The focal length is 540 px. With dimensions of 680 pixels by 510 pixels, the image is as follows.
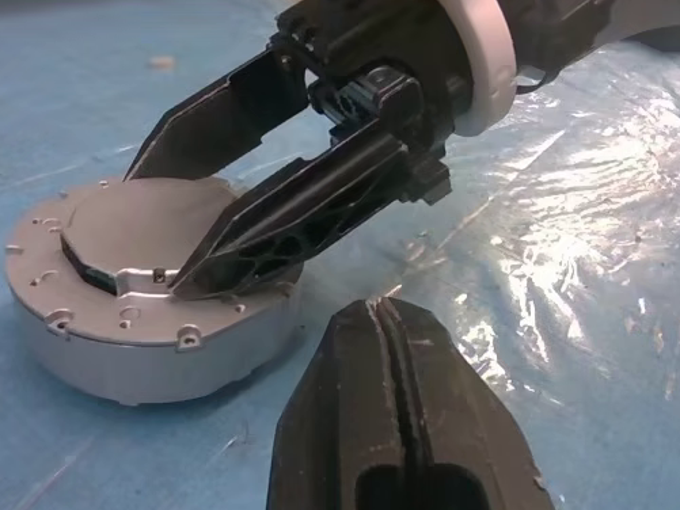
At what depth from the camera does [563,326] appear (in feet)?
0.685

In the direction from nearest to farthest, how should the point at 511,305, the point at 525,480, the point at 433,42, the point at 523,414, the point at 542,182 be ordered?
the point at 525,480, the point at 433,42, the point at 523,414, the point at 511,305, the point at 542,182

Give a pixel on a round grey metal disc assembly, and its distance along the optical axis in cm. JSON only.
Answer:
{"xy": [154, 290], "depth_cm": 14.4}

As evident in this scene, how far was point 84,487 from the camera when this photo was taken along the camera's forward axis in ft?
0.429

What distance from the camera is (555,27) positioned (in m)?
0.167

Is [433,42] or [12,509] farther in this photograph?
[433,42]

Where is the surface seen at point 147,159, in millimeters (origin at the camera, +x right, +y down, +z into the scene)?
(-64, -32, 177)

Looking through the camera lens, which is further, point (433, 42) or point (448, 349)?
point (433, 42)

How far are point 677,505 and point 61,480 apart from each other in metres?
0.168

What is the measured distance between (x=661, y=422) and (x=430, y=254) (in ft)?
0.352

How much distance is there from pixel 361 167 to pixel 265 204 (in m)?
0.026

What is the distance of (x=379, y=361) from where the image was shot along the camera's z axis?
74 millimetres

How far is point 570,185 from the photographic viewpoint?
0.309 meters

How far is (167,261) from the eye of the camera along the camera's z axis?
0.483 feet

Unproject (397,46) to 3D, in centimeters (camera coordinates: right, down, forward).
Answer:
(1.5, -5.6, 14.7)

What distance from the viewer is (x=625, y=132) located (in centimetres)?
38.1

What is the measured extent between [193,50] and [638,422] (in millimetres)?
389

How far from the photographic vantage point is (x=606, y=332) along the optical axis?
8.18 inches
